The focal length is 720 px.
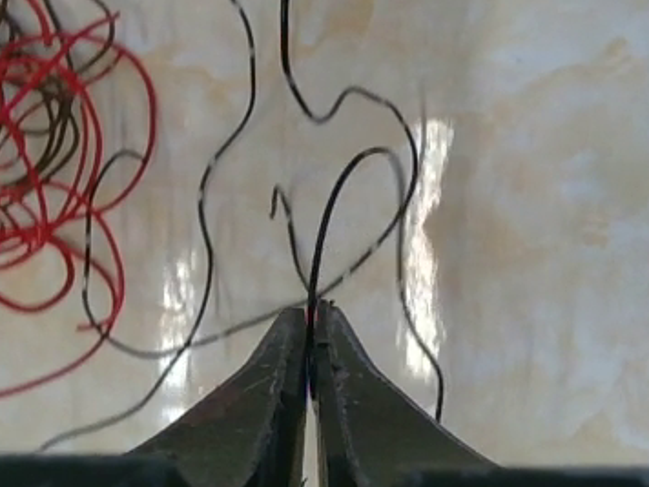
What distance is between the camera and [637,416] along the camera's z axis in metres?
0.21

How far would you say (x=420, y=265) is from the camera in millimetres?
224

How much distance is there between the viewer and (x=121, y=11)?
0.24 meters

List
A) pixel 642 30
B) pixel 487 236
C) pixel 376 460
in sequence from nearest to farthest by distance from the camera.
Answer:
pixel 376 460 < pixel 642 30 < pixel 487 236

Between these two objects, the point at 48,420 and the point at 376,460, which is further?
the point at 48,420

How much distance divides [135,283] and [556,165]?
14.9cm

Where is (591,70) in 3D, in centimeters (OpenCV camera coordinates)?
(7.5, -4.9, 19.9)

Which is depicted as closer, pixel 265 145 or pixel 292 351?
pixel 292 351

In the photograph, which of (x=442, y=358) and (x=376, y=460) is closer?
(x=376, y=460)

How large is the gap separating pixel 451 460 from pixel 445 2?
0.17m

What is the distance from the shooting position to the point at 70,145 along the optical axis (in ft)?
0.84

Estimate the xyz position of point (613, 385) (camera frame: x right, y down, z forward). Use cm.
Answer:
(8.6, 4.2, 21.1)

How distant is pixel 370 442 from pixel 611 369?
0.501 feet

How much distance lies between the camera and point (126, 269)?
0.26 metres

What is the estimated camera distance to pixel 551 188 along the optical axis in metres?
0.21

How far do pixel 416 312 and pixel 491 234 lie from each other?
0.03 m

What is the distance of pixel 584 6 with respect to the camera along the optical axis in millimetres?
197

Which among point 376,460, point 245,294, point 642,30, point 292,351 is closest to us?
point 376,460

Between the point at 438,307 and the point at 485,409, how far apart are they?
35mm

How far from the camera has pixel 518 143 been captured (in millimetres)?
209

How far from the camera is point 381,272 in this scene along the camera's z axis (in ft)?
0.75

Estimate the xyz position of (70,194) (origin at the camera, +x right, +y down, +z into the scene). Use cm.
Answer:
(-9.2, -1.8, 25.9)
